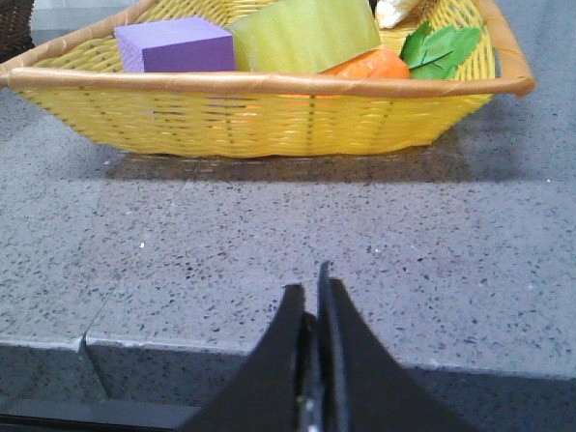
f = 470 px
(1) In the camera's frame, what displacement brings the yellow basket at pixel x=239, y=115 to where the orange carrot at pixel x=381, y=62 is? Give left/right, up/down and forward/back.
Solution: 3.4 in to the right; 1.7 in up; 1.8 in forward
(2) gripper close to the purple block at pixel x=186, y=44: should it move right or left to back off?
Solution: right
(3) gripper needs to back off from the purple block at pixel x=186, y=44 — up or down in the frame?
Solution: down
